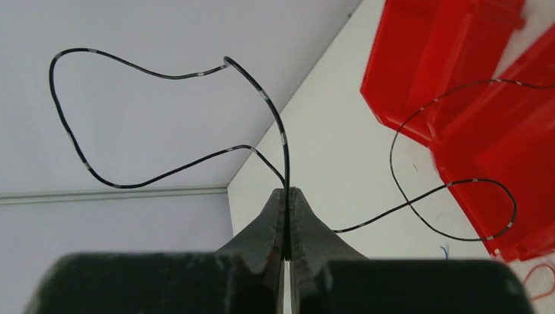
1. Point 139,210 and point 79,22: which of them is farther from the lens?
Point 139,210.
2. For point 262,204 and point 166,217, which is farther from the camera?
Point 166,217.
3. whats closer to the camera point 103,17 or point 153,245
Point 103,17.
4. So how far is point 139,210 from point 79,22?
Approximately 70.7 cm.
5. Point 150,18 — depth?
Approximately 52.8 cm.
